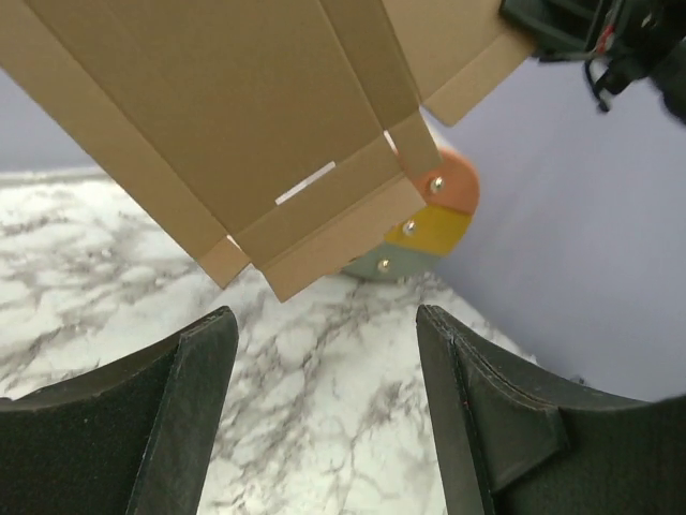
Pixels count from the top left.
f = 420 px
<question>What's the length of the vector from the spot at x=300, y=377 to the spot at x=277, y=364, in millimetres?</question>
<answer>32 millimetres</answer>
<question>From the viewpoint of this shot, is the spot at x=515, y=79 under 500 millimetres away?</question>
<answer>No</answer>
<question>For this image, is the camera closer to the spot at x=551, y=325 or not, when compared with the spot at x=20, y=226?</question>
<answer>No</answer>
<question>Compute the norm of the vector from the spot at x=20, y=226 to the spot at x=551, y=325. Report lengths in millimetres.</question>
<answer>825 millimetres</answer>
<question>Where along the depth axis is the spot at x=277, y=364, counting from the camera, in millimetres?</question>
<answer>501 millimetres</answer>
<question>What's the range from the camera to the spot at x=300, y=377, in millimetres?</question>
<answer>502 millimetres</answer>
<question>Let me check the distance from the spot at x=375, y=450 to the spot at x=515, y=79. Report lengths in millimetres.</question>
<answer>619 millimetres</answer>
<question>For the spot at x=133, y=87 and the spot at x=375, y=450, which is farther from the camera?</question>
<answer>The spot at x=375, y=450</answer>
